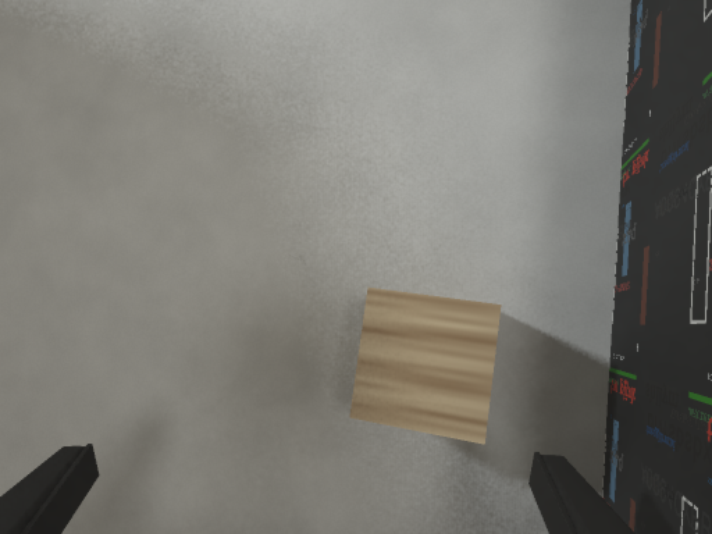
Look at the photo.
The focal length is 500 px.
Could you estimate how far the point at 45,163 is from the camera?
A) 16.3 inches
B) 29.2 inches
C) 5.0 inches
D) 9.0 inches
=> D)
depth from camera for the point at 185,189
A) 8.3 inches
B) 3.8 inches
C) 18.0 inches
=> A)
What's the camera depth reading for the cube at 426,363?
A) 8.2 inches
B) 2.6 inches
C) 3.9 inches
D) 5.6 inches
=> D)
Need depth of the point at 605,75 from the camera.
A) 14.7 inches
B) 7.0 inches
C) 10.1 inches
D) 21.2 inches
=> B)
which of the point at 385,392 and the point at 60,249 does the camera see from farther away
A) the point at 60,249
B) the point at 385,392
=> A)
